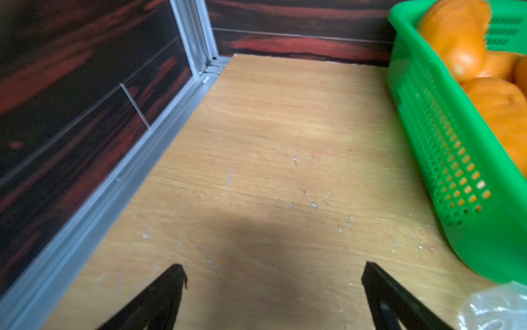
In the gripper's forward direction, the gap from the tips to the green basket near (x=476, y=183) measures 0.051 metres.
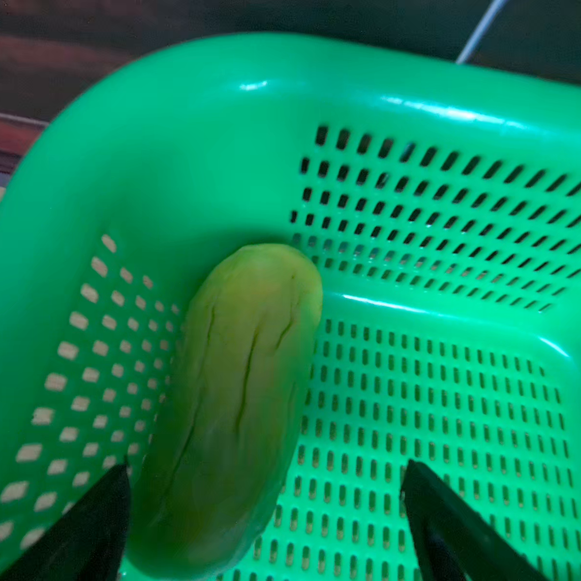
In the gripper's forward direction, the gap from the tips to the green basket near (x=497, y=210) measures 0.053 metres.
